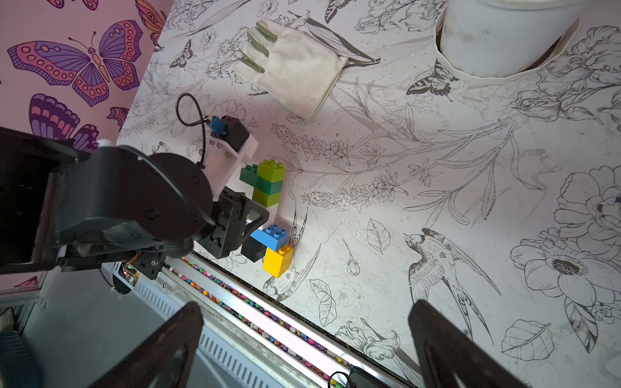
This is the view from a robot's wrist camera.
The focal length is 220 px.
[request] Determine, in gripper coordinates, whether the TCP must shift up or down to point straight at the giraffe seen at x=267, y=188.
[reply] Move down.
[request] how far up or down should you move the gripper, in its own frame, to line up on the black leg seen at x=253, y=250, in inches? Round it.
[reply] Move 6 inches down.
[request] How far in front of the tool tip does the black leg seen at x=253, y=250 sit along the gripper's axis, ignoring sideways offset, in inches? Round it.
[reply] That'd be 9 inches.
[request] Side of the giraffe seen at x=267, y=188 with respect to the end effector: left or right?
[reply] Left!
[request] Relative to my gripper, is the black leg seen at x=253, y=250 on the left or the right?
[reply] Left, I think.
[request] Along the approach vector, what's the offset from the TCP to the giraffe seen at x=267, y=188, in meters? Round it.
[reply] 0.25 meters forward.
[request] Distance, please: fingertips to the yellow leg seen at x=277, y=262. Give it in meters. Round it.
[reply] I estimate 0.26 meters.
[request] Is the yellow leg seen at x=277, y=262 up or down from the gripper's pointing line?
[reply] Move the gripper down.
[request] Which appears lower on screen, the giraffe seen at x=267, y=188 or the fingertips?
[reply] The fingertips are lower in the picture.
